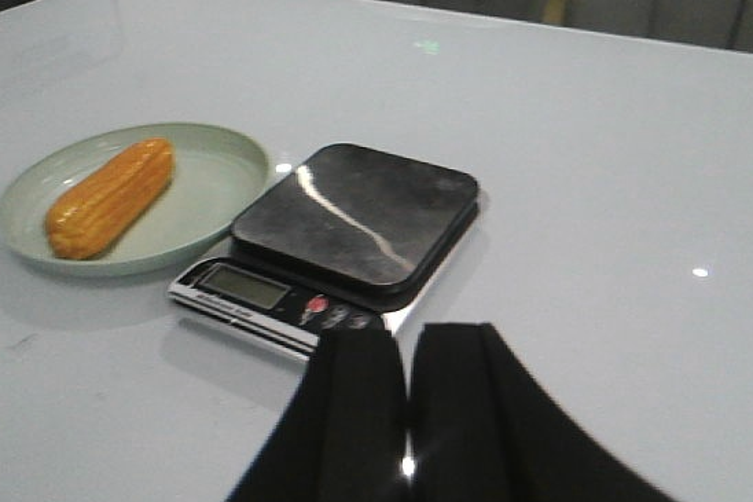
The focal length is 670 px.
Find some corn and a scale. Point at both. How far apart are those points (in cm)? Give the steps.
Corn: at (95, 212), depth ≈ 46.5 cm
Scale: at (348, 239), depth ≈ 43.5 cm
Offset across the image ≈ 17.5 cm
Depth offset = 46.5 - 43.5 = 3.0 cm
Distance = √(offset across the image² + depth offset²) = √(17.5² + 3.0²) = 17.8 cm
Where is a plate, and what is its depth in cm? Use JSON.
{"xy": [223, 168], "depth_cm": 57.0}
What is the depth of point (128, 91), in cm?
72.8
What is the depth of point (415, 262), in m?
0.415
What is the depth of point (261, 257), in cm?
43.8
